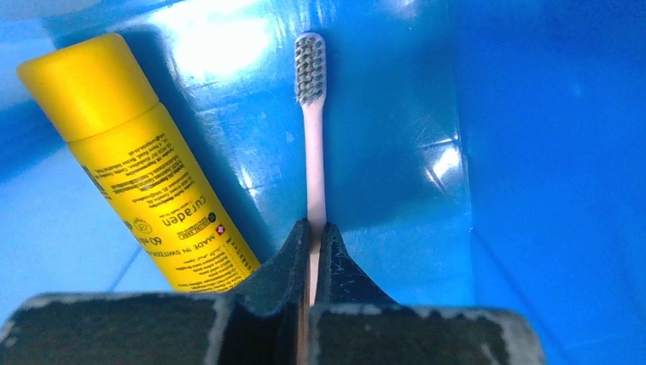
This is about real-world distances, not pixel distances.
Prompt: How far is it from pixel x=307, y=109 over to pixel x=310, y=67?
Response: approx. 1.3 cm

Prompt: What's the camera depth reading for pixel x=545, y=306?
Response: approx. 10.6 cm

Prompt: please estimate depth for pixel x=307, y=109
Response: approx. 12.3 cm

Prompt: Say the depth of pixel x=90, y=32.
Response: approx. 11.8 cm

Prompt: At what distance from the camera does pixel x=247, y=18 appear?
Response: approx. 11.7 cm

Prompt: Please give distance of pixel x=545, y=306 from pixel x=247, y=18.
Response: approx. 12.7 cm

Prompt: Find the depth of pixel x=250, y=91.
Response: approx. 12.7 cm

